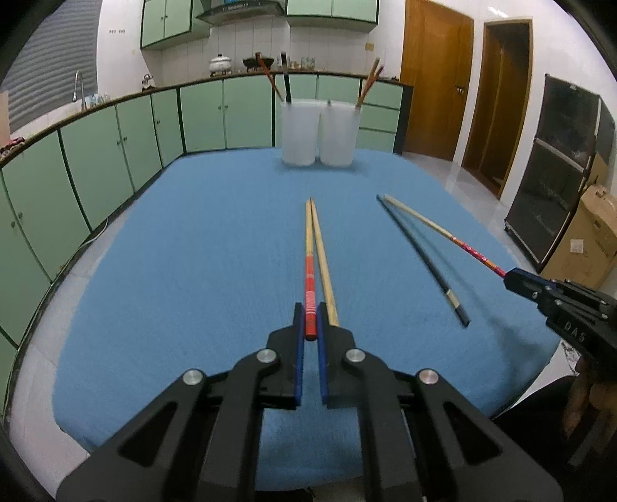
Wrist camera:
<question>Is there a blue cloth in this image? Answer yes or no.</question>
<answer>yes</answer>
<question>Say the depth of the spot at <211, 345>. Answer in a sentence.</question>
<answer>I'd say 165 millimetres.</answer>
